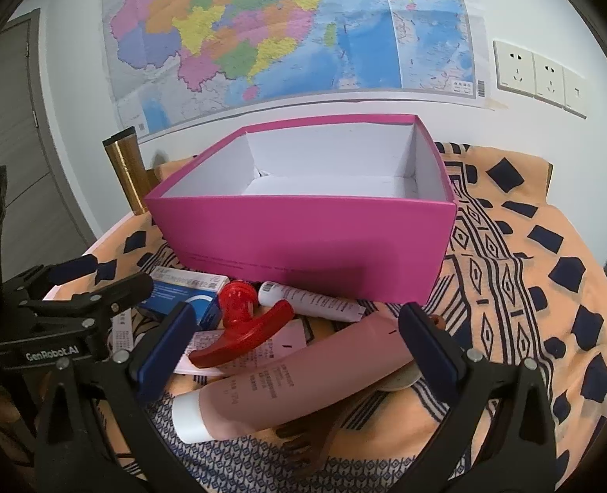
the blue medicine carton at (180, 294) z-depth: 8.3 inches
depth reading for the spot at (475, 111): 10.7 inches
the open pink box at (305, 242) or the large dusty-pink tube at (301, 378) nearer camera: the large dusty-pink tube
distance from camera to the small white tube at (309, 302): 7.8 inches
estimated depth of the gold tumbler at (127, 171): 15.7 inches
the spot at (263, 180) z distance from camera: 16.6 inches
estimated depth of the spot at (170, 354): 2.8 inches
estimated depth of the spot at (204, 363): 5.6 inches
